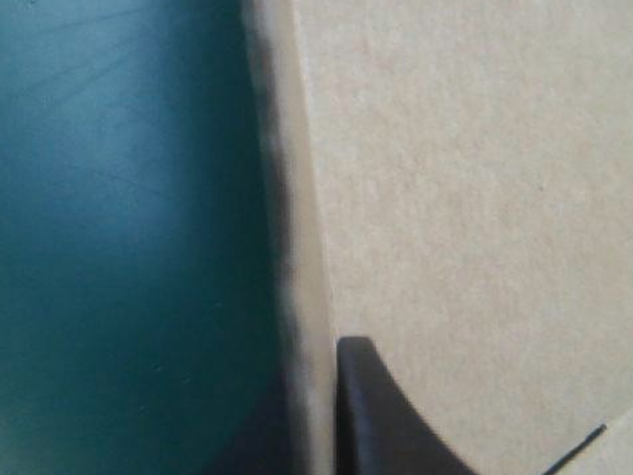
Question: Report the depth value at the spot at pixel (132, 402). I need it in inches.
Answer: approx. 8.9 inches

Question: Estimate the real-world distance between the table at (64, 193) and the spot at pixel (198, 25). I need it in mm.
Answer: approx. 76 millimetres

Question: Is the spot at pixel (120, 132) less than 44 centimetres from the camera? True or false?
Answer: true

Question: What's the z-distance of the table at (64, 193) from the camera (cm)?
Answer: approx. 22.5 centimetres

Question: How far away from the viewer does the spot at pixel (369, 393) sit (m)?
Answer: approx. 0.095 metres

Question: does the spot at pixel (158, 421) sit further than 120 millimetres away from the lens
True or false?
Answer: true

